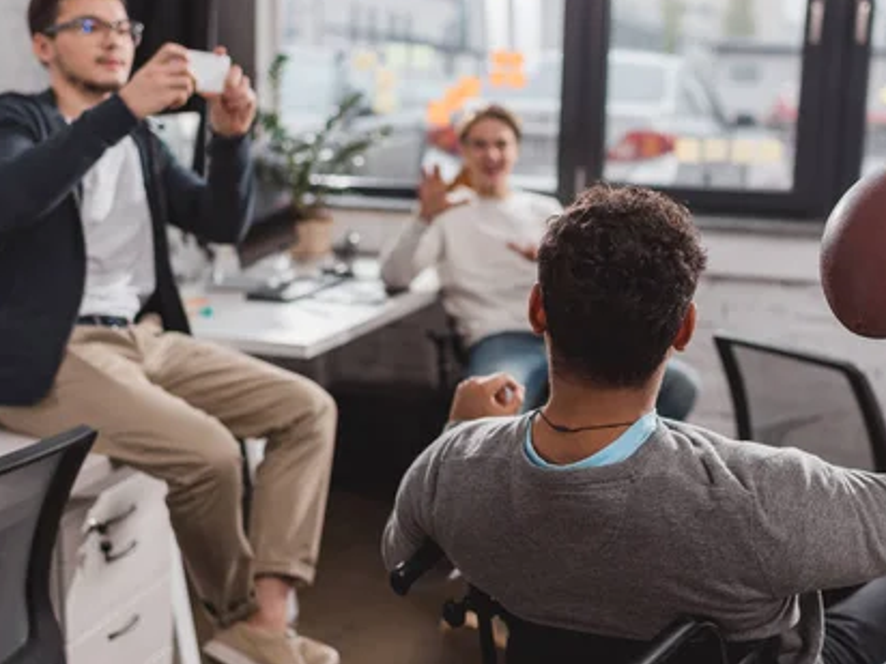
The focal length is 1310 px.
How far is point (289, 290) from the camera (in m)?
3.336
